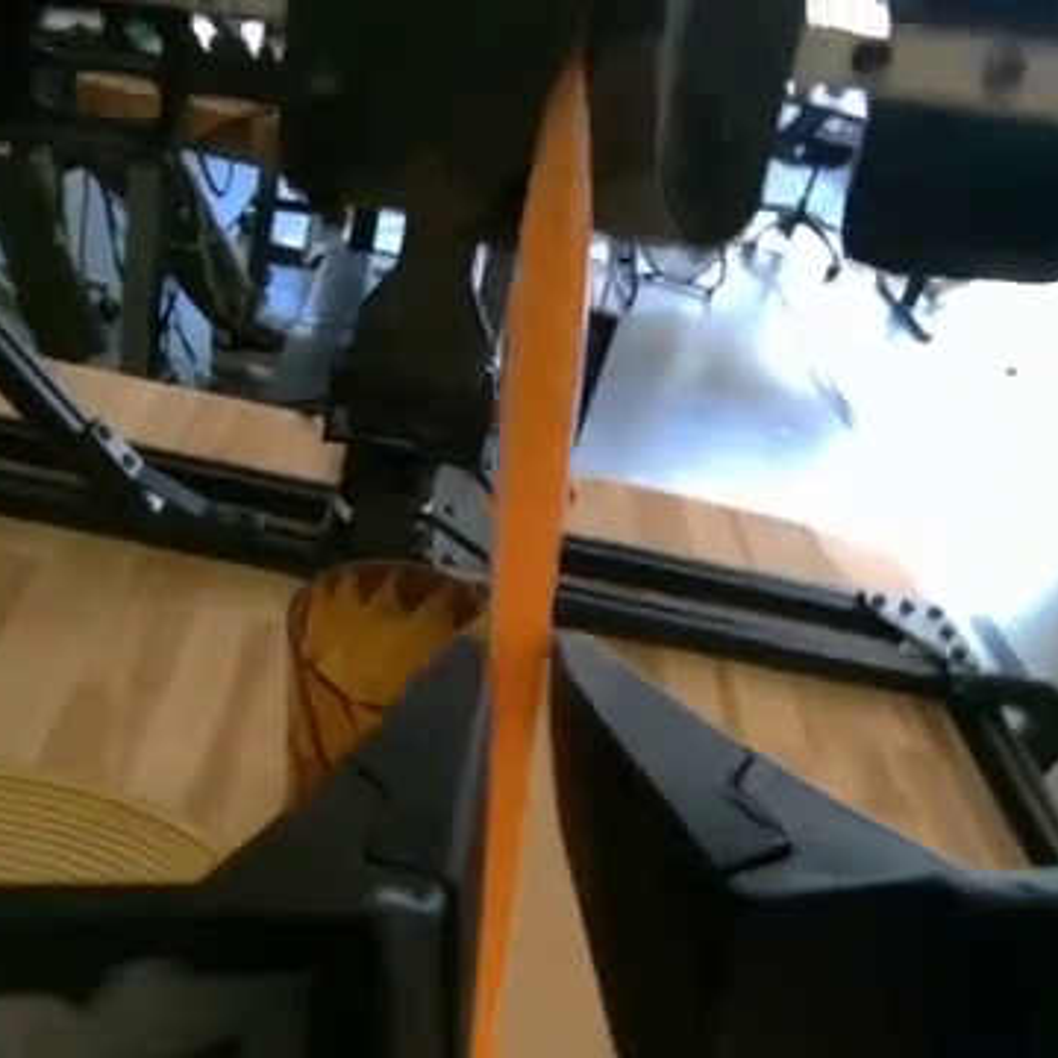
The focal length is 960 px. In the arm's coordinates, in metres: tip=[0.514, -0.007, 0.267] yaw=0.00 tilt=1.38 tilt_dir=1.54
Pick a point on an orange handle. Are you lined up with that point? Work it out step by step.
Orange handle: pixel (521, 606)
Where the gripper would land if it went straight down: (541, 685)
Gap right in the image: about -0.004 m
Gap up in the image: about 0.004 m
Image right, in the arm's axes = (cos(yaw), sin(yaw)) = (cos(0.00), sin(0.00)) = (1.000, 0.000)
Image up, in the arm's axes = (-sin(yaw), cos(yaw)) = (0.000, 1.000)
Move = gap right * image right + gap up * image up = -0.004 * (1.000, 0.000) + 0.004 * (0.000, 1.000) = (-0.004, 0.004) m
New position = tip + move = (0.514, -0.007) + (-0.004, 0.004) = (0.510, -0.003) m
Length of the move = sqrt((-0.004)^2 + 0.004^2) = 0.006 m
Lined up (within 0.02 m)? 0.006 < 0.02, so yes
